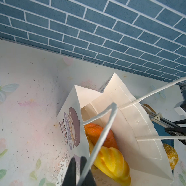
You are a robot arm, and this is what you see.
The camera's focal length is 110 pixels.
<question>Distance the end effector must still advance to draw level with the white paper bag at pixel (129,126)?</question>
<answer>11.0cm</answer>
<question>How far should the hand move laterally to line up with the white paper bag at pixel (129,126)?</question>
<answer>10.8cm to the right</answer>
